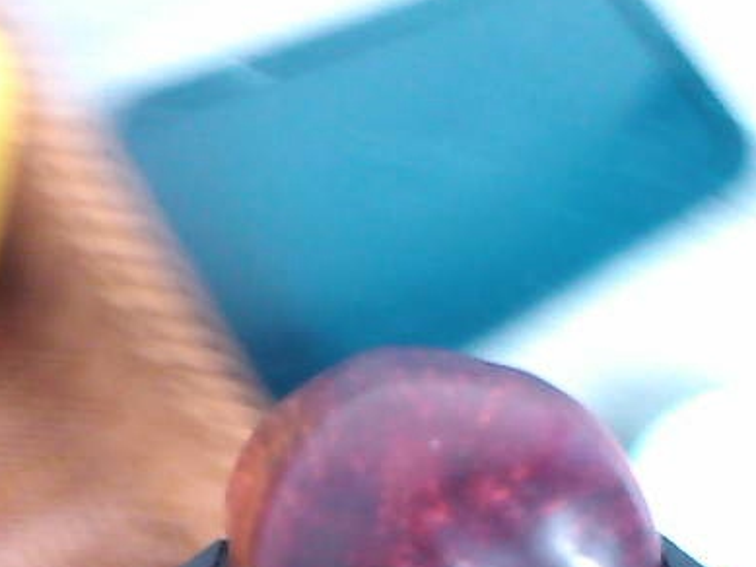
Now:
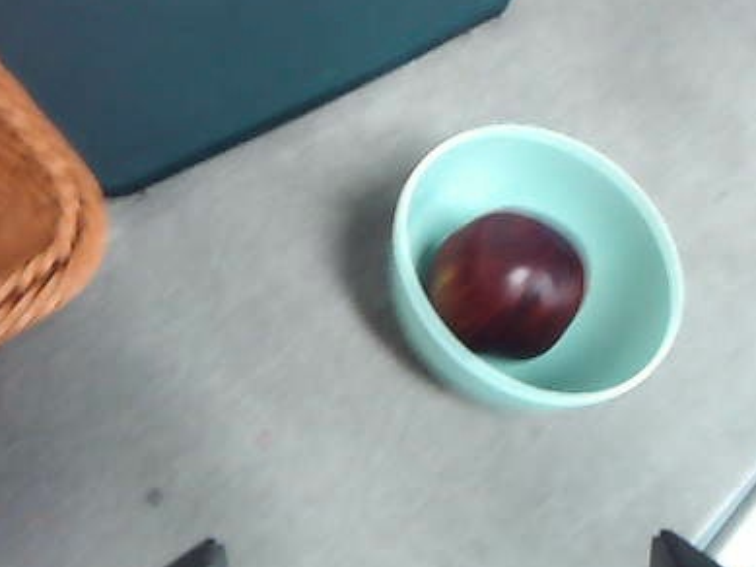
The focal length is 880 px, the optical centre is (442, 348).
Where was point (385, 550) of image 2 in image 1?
out of view
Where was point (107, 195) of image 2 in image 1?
hidden
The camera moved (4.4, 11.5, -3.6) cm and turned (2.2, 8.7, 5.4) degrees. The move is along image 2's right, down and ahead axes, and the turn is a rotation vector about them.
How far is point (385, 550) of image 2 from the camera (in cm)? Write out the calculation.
In image 1: out of view, so can't triangulate
Estimated depth: about 33.1 cm
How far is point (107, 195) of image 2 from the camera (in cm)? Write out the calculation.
In image 1: hidden, so can't triangulate
Estimated depth: about 34.5 cm
